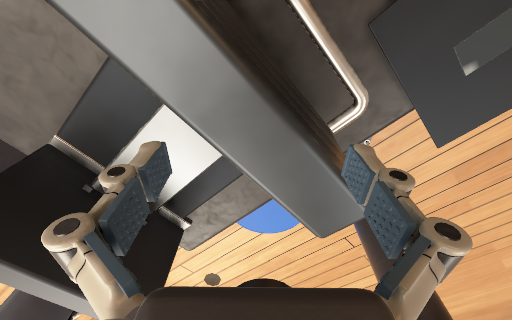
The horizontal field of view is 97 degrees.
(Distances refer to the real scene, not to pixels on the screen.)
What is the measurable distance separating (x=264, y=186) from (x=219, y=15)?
127mm

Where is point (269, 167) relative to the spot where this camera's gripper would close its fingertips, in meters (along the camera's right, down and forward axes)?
(0.009, 0.007, 0.033)

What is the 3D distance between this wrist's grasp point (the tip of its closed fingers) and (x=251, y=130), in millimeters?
25

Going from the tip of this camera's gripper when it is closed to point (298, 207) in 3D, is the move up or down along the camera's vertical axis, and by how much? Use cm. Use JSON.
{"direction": "down", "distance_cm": 4.2}

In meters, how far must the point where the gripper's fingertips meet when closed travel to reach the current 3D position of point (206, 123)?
0.04

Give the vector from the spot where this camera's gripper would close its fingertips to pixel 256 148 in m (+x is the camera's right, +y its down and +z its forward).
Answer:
(0.000, -0.007, 0.024)

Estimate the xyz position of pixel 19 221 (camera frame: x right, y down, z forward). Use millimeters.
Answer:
(-298, 78, 288)

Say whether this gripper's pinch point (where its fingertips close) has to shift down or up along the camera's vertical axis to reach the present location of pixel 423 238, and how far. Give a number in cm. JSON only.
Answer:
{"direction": "down", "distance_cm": 2.8}

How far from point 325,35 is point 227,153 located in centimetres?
10.9

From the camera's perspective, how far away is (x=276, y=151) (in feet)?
0.54

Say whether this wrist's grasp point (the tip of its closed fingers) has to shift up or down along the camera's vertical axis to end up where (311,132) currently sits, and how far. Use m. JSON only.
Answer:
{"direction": "up", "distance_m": 0.019}

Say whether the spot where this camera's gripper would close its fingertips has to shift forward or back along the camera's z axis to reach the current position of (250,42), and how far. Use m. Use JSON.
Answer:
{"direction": "forward", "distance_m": 0.062}

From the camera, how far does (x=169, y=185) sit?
0.34m

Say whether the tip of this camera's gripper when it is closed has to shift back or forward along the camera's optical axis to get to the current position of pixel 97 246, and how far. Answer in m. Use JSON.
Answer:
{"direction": "back", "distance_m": 0.066}

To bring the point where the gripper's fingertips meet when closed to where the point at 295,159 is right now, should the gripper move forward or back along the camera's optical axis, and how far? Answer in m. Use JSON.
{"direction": "forward", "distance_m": 0.028}

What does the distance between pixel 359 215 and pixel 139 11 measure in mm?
211

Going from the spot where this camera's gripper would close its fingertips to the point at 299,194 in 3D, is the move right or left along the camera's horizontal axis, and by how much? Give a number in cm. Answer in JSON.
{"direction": "right", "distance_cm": 3.5}

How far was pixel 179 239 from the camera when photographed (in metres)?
0.45

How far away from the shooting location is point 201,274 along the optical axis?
1952 mm

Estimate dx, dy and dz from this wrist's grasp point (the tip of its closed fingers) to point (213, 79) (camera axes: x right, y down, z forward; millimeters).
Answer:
(-26, -47, -2)
